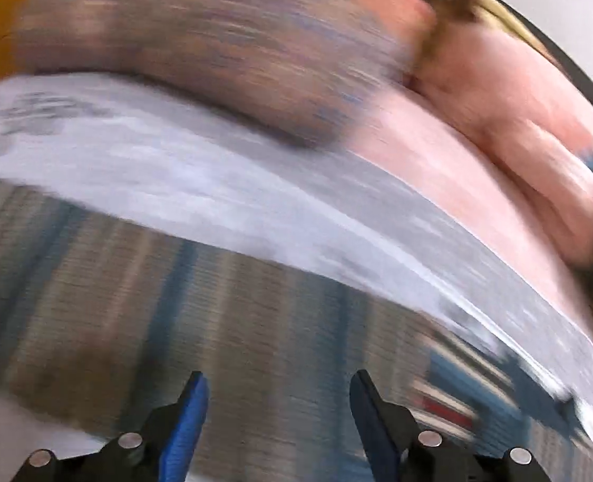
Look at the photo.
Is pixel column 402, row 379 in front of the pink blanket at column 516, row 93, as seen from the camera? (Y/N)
Y
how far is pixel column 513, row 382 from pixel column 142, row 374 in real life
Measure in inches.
Between pixel column 142, row 374 and pixel column 513, row 382, the distance is 12.8 inches.
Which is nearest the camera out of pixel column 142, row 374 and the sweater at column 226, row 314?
Between pixel column 142, row 374 and the sweater at column 226, row 314, the lens is nearest to pixel column 142, row 374.
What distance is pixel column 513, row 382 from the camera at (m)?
Pixel column 513, row 382 appears at a camera distance of 0.246 meters.
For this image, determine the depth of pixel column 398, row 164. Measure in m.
In this image, the depth of pixel column 398, row 164 is roughly 0.456 meters.
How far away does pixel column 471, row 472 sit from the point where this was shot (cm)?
The distance between the lens and pixel column 471, row 472 is 5.8 centimeters.
